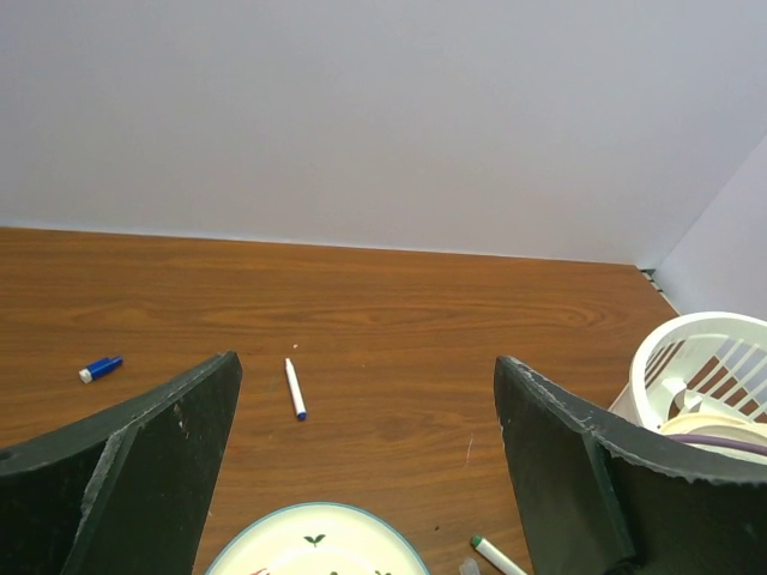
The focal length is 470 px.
- find the forward offset of the green-tipped pen from the fingertips along the approach axis
[millimetres] Answer in a sentence.
- It's 26 mm.
- Left or right: where is the blue cap relative to the jaws? Tell me briefly.
- My answer: left.
- How much reach is still needed along the approach axis to get level with the blue cap? [millimetres] Tell me briefly.
- Estimated 183 mm.
- Is the green-tipped pen left or right of the gripper, and by how much? [millimetres] Tell me briefly.
- 111 mm right.
